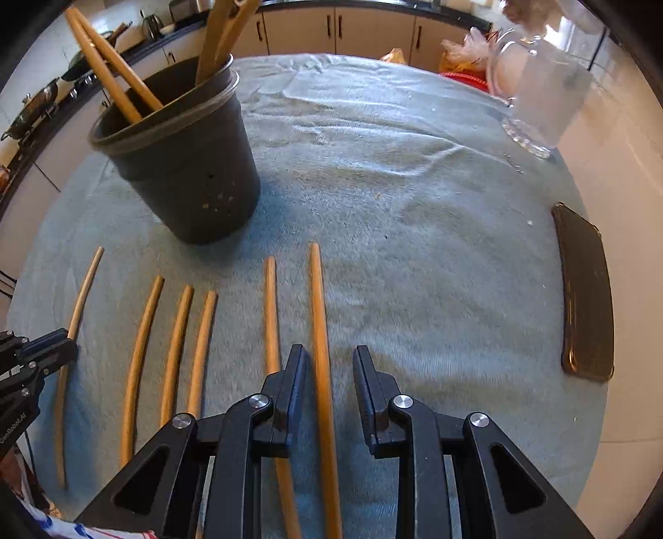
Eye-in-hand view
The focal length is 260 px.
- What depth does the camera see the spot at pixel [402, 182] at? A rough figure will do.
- 17 centimetres
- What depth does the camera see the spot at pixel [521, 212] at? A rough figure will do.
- 16 centimetres
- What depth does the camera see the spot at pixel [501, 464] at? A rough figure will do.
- 5 centimetres
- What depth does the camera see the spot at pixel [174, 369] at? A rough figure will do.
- 12 centimetres
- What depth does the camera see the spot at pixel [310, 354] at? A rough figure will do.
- 13 centimetres
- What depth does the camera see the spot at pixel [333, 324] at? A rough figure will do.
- 13 centimetres
